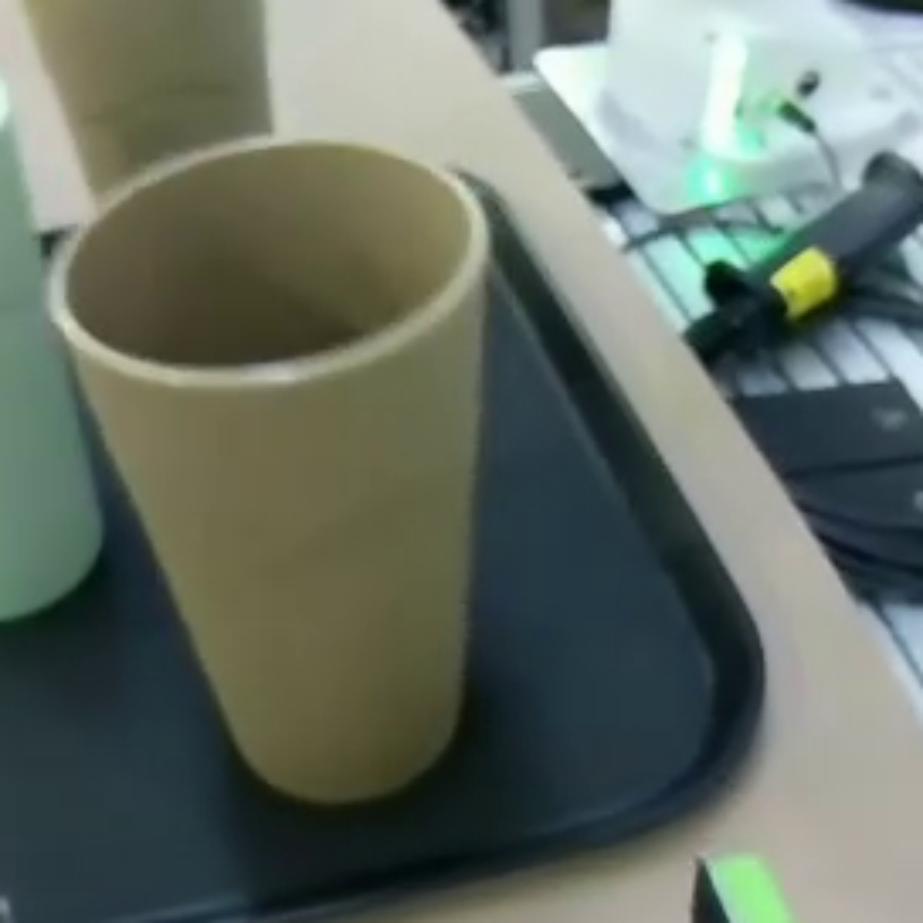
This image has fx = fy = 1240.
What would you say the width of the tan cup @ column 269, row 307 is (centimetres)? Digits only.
7.2
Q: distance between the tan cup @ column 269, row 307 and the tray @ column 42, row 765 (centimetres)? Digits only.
15.1
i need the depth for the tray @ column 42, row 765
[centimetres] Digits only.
34.6
